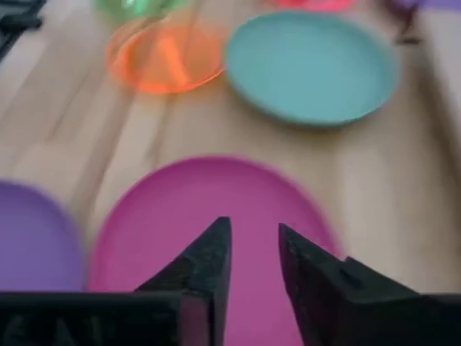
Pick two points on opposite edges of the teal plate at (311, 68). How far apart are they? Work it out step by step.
True size ≈ 19.6 cm
Opposite edges: (226, 60), (397, 78)
Apparent size = √((397 − 226)² + (78 − 60)²) = 172 px
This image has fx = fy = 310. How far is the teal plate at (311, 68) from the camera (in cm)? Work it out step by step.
Distance from the camera = focal length × true size / apparent size = 310 × 19.6 / 172 = 35.3 cm
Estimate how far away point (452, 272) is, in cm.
26.5
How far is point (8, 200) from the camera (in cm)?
27.3
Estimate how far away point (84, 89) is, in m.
0.368
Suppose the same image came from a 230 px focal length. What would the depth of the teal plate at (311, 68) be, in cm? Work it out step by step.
Distance from the camera = focal length × true size / apparent size = 230 × 19.6 / 172 = 26.2 cm
